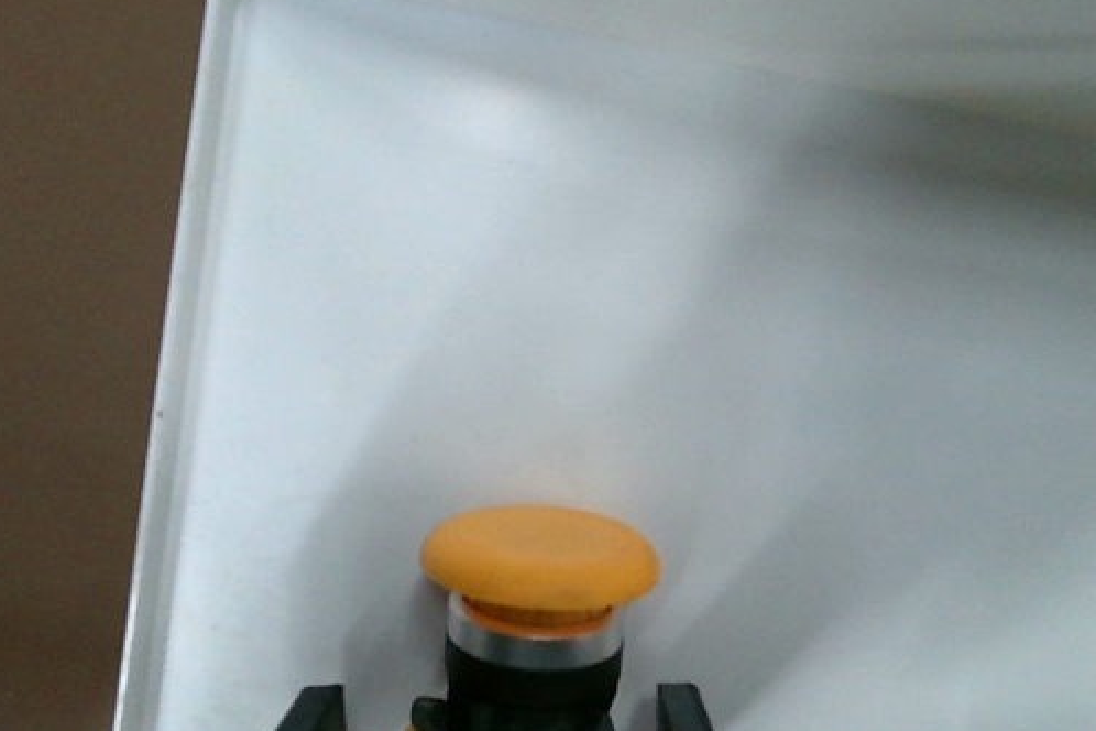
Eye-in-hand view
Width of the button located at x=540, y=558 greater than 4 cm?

Nope.

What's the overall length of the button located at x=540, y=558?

I'd put the button located at x=540, y=558 at 4.0 cm.

